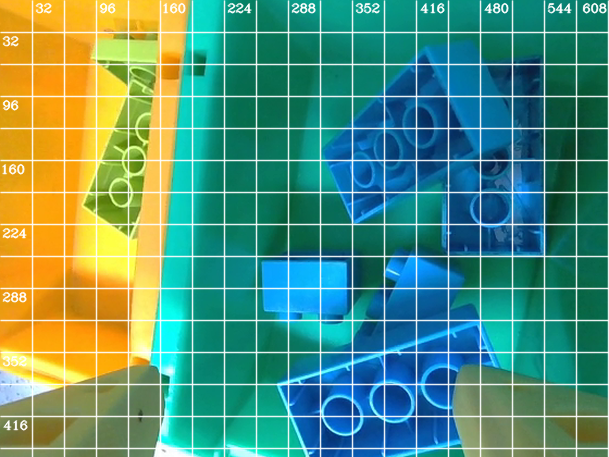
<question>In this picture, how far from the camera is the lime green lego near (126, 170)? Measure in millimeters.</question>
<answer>188</answer>
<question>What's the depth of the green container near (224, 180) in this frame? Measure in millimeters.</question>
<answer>123</answer>
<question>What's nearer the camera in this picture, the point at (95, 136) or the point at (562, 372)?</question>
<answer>point at (562, 372)</answer>
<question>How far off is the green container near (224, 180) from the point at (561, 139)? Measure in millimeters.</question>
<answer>120</answer>
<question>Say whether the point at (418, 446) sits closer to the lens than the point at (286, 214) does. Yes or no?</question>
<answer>yes</answer>
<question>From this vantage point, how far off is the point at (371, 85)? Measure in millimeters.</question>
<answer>171</answer>
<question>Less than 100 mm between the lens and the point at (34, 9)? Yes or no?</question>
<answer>no</answer>
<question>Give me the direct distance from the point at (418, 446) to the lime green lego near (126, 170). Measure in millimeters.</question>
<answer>157</answer>
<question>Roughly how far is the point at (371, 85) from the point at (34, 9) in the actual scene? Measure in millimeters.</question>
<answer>136</answer>
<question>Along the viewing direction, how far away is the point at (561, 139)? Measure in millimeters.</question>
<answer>151</answer>
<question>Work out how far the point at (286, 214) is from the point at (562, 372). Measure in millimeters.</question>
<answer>110</answer>
